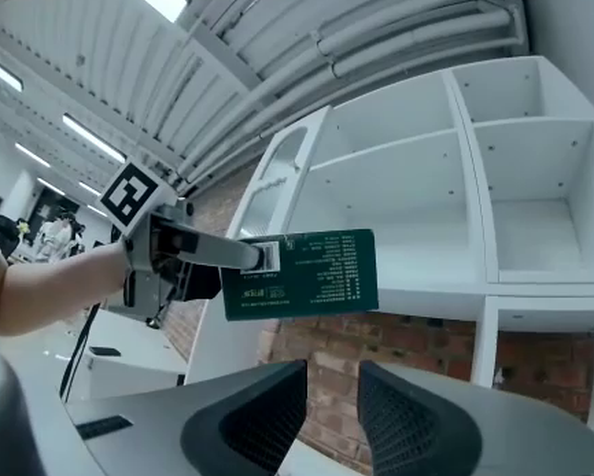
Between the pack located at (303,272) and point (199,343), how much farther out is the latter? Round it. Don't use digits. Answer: thirty-eight centimetres
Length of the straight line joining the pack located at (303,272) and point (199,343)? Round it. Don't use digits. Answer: fifty-seven centimetres
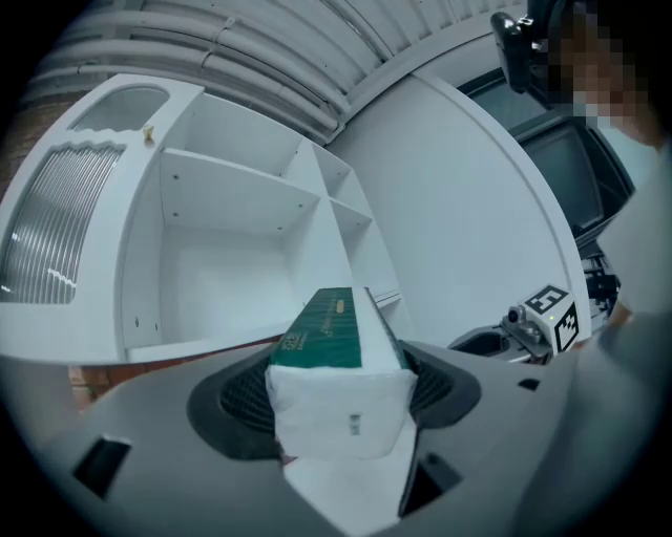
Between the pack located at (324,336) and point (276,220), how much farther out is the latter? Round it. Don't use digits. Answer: thirty-eight centimetres
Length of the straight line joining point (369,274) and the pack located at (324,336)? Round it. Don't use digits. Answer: fifty-eight centimetres
